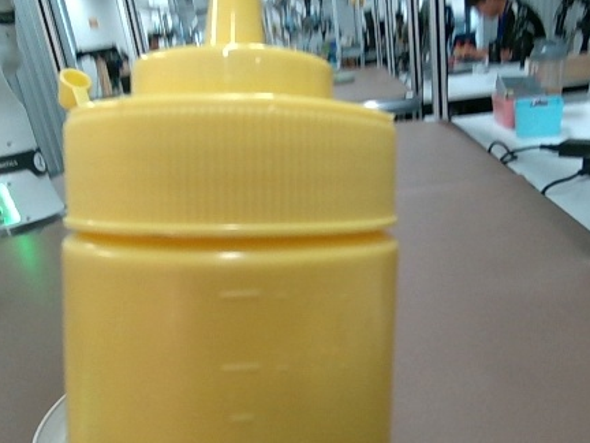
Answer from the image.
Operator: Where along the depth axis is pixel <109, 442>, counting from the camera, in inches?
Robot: 3.2 in.
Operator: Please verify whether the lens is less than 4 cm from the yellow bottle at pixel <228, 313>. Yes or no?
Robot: No.
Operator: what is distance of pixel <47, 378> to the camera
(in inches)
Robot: 20.3 in.
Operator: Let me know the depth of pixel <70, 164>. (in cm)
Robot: 8.7 cm.
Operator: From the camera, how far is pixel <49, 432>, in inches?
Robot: 15.8 in.
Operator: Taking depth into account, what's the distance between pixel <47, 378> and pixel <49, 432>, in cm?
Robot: 12.7 cm.
